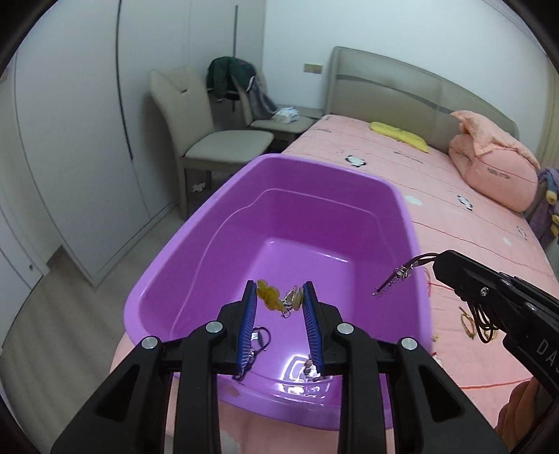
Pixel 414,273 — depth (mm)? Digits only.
184

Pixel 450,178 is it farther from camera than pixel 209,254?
yes

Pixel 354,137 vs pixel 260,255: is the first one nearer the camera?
no

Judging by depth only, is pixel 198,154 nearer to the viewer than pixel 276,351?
no

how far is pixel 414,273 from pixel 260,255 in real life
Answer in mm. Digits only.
297

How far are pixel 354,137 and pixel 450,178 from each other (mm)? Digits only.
639

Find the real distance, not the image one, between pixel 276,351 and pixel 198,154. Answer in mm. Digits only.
906

